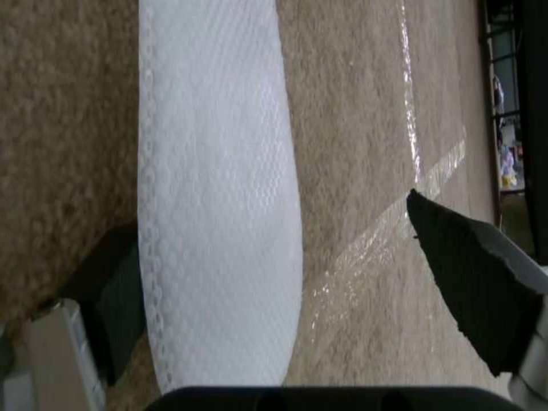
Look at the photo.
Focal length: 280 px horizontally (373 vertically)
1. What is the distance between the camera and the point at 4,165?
It's 8.5 centimetres away.
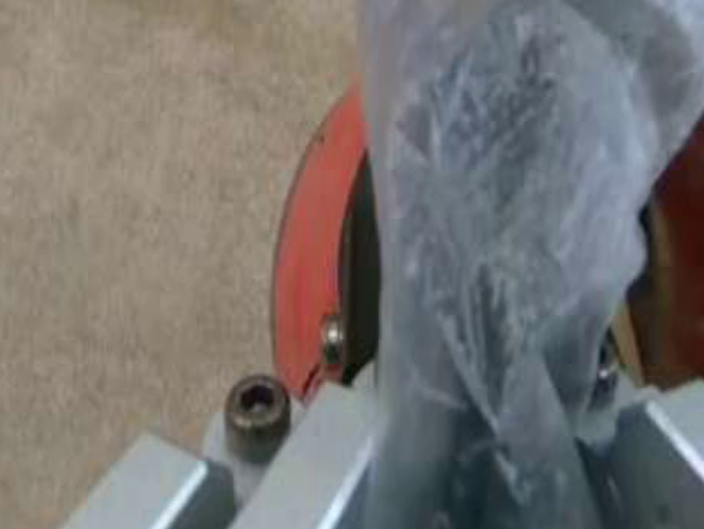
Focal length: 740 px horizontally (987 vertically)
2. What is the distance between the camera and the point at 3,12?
It's 59.0 centimetres away.
